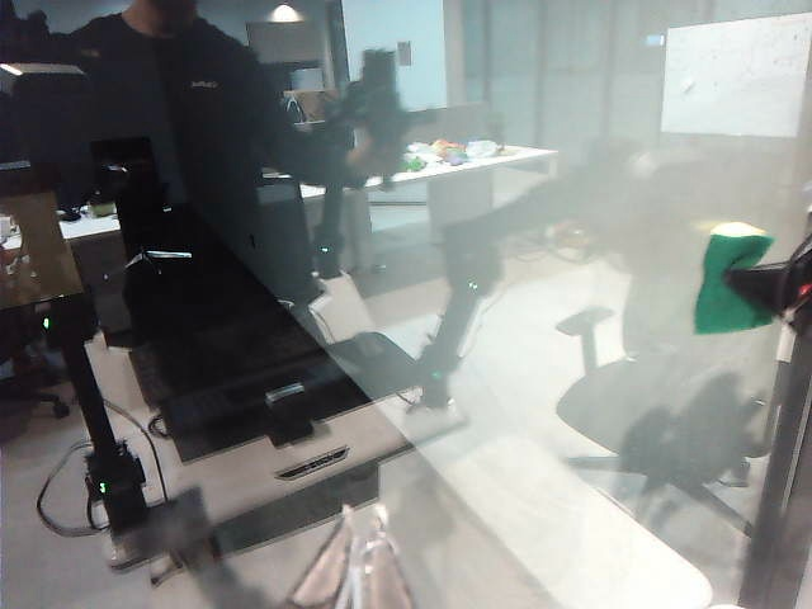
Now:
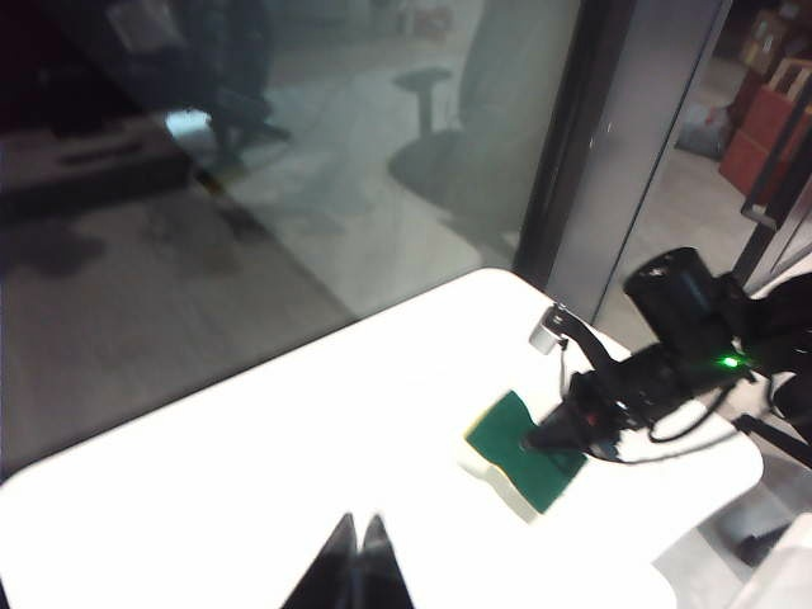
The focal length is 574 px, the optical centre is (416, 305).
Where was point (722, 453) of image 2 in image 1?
out of view
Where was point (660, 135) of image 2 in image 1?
out of view
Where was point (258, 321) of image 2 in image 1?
out of view
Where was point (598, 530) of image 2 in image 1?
out of view
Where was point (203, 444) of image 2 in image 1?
out of view
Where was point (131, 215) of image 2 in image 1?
out of view
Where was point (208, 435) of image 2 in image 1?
out of view
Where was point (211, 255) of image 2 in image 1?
out of view
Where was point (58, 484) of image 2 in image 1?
out of view
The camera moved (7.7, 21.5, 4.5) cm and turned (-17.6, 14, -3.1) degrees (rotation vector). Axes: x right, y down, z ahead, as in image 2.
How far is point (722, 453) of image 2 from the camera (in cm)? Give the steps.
Same point in image 1: out of view, so can't triangulate
Depth by eye ≈ 67.4 cm
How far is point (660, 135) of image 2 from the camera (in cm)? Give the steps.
Same point in image 1: out of view, so can't triangulate
Depth by eye ≈ 98.4 cm
